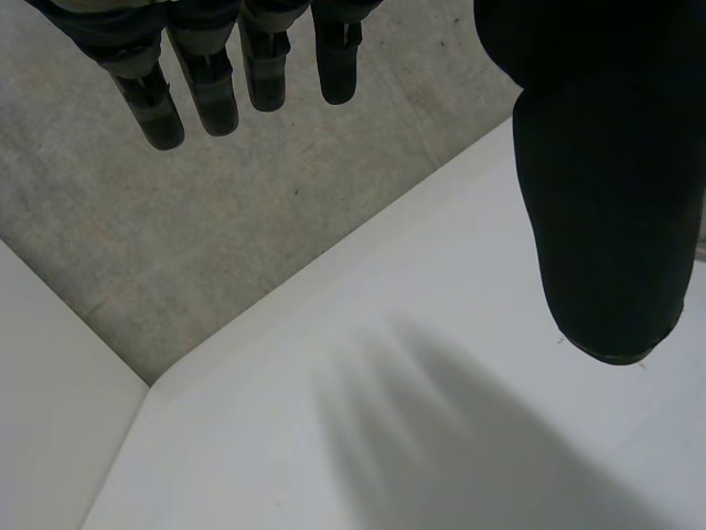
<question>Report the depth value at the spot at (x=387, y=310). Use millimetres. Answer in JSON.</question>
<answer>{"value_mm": 366}</answer>
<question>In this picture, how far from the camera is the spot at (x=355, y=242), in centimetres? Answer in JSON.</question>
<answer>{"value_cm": 61.2}</answer>
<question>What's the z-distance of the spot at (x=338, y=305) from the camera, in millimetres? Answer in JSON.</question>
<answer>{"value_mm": 447}</answer>
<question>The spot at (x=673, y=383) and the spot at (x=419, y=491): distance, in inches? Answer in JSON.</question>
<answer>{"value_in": 4.4}</answer>
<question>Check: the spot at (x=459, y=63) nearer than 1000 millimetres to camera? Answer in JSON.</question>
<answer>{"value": true}</answer>
